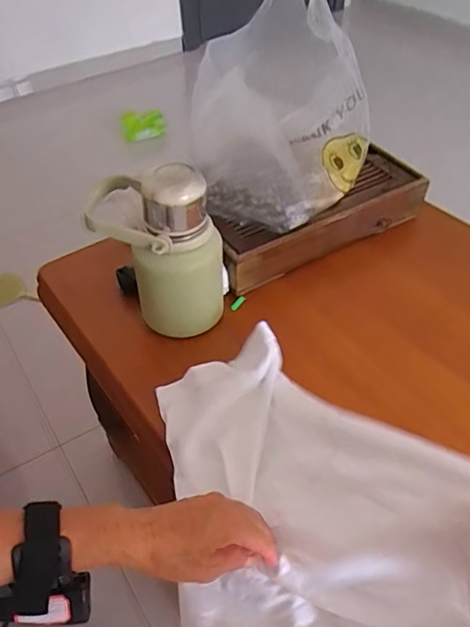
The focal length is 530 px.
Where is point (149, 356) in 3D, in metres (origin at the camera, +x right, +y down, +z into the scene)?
(-0.123, 0.062, 0.747)

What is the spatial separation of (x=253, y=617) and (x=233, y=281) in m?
0.388

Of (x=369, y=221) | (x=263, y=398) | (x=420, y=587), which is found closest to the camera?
(x=420, y=587)

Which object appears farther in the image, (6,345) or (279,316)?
(6,345)

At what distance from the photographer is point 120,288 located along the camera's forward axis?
2.292 feet

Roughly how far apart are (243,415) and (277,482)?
0.081 meters

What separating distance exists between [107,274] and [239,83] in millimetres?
326

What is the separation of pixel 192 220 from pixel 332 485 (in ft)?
0.969

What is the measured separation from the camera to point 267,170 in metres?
0.723

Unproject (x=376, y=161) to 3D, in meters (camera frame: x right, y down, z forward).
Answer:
(0.205, -0.219, 0.810)

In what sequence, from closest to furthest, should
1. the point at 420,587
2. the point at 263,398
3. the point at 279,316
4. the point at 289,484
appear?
the point at 420,587 < the point at 289,484 < the point at 263,398 < the point at 279,316

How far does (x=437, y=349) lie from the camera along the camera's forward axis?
63.0 centimetres

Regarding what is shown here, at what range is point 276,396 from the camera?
54.9 centimetres

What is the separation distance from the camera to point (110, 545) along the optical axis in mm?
338

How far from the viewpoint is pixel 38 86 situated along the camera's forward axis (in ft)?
6.546

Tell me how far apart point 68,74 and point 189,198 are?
5.630ft

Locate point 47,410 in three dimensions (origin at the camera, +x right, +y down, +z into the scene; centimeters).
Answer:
(-56.3, 29.0, 153.4)

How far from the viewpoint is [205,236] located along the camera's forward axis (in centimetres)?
57.6

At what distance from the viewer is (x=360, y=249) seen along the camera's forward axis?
0.747m

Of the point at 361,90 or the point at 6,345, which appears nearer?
the point at 361,90

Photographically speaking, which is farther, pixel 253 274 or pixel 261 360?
pixel 253 274

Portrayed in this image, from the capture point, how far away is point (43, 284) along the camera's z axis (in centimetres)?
73.1

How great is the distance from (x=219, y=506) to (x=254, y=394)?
0.560 ft
